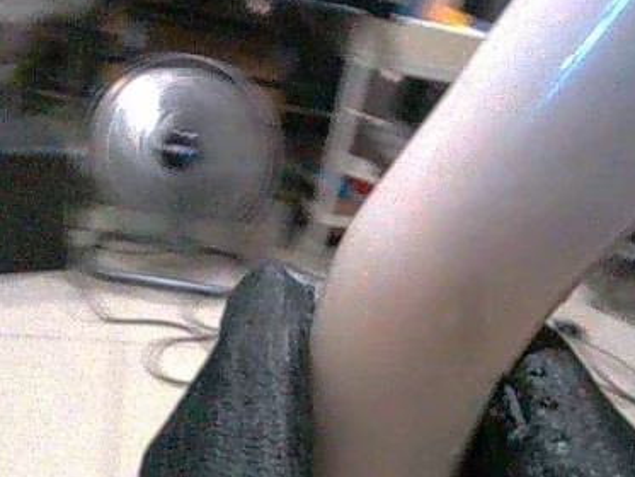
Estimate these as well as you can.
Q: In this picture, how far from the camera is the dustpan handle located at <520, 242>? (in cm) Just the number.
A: 6.4
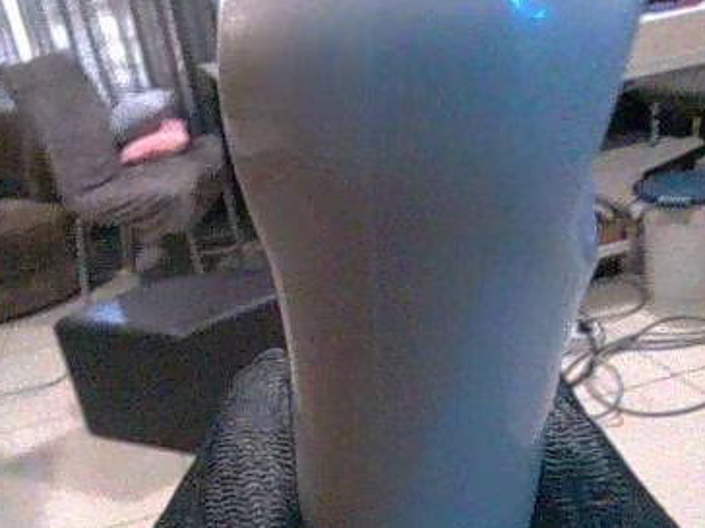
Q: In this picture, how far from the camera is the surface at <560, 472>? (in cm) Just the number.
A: 6.8
